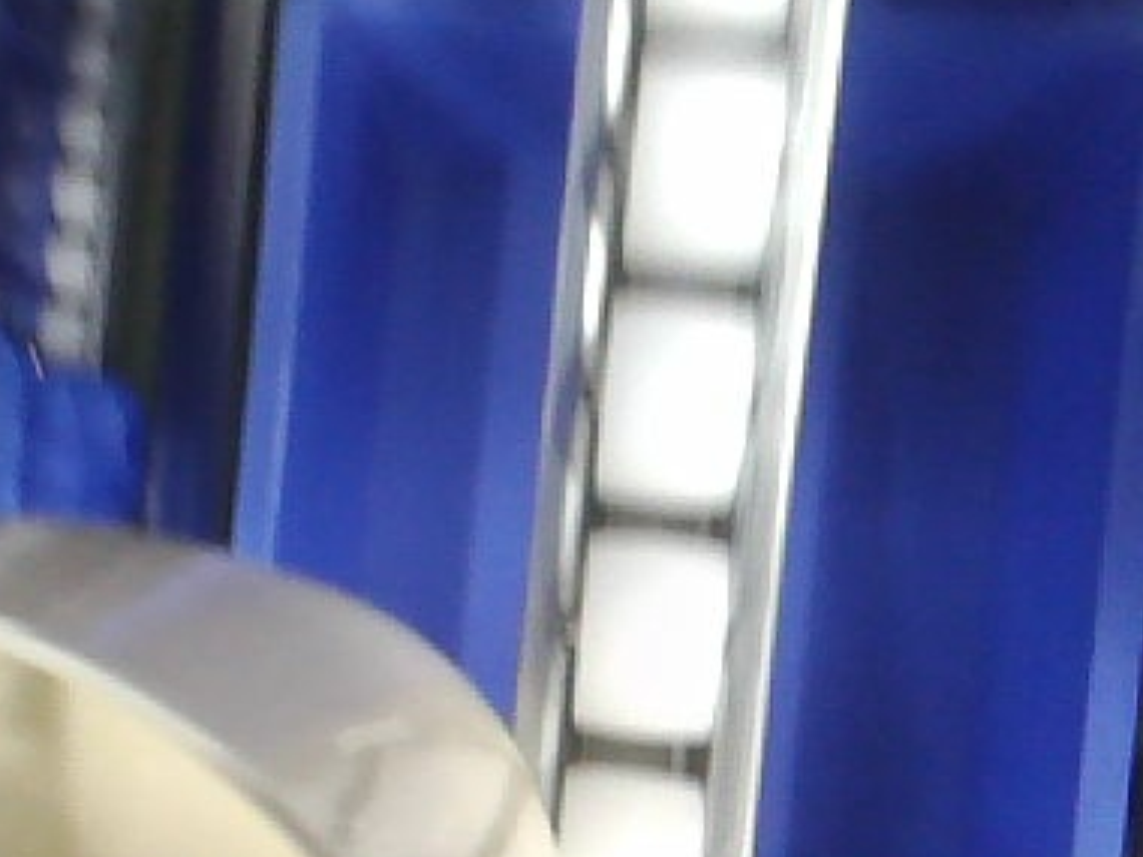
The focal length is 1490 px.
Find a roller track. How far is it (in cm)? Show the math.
Pixel: (666, 626)
Edge pixels: (531, 640), (768, 664)
Span in pixels = √((768 − 531)² + (664 − 640)²) = 238 px
Actual span ≈ 3.7 cm
Distance = focal length × actual span / span in pixels = 1490 × 3.7 / 238 = 23.2 cm
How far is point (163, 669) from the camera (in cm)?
10.3
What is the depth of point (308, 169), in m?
0.63
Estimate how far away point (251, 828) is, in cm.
18.4
